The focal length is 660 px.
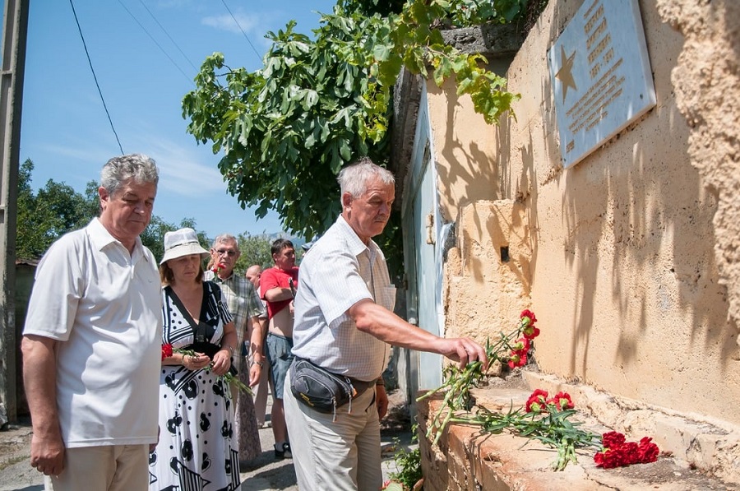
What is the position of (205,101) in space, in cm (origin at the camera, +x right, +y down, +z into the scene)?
(-175, -153, 702)

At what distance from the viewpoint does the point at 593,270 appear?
278 cm

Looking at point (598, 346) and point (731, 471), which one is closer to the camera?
point (731, 471)

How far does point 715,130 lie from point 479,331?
2.50 meters

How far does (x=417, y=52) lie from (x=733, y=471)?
2810 millimetres

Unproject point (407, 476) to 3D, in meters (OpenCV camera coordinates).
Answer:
(0.22, 1.37, 3.90)

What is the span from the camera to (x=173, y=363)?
3482 millimetres

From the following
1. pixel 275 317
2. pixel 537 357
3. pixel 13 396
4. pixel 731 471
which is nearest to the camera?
pixel 731 471

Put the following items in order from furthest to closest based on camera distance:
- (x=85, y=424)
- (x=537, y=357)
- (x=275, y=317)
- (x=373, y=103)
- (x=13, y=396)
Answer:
1. (x=13, y=396)
2. (x=275, y=317)
3. (x=373, y=103)
4. (x=537, y=357)
5. (x=85, y=424)

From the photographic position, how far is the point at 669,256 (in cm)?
213

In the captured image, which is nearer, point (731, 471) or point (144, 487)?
point (731, 471)

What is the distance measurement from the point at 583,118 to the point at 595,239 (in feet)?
1.67

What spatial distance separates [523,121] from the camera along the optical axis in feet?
12.1

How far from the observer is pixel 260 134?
21.1 ft

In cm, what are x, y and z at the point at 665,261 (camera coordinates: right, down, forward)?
(97, 5, 216)

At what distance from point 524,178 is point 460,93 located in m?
0.59

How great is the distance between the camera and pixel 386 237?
842 centimetres

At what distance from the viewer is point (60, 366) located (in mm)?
2367

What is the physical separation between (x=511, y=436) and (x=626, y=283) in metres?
0.71

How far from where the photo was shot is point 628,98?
2.30m

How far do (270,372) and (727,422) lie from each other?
545cm

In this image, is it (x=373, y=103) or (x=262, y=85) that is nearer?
(x=373, y=103)

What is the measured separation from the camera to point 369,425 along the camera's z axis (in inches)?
118
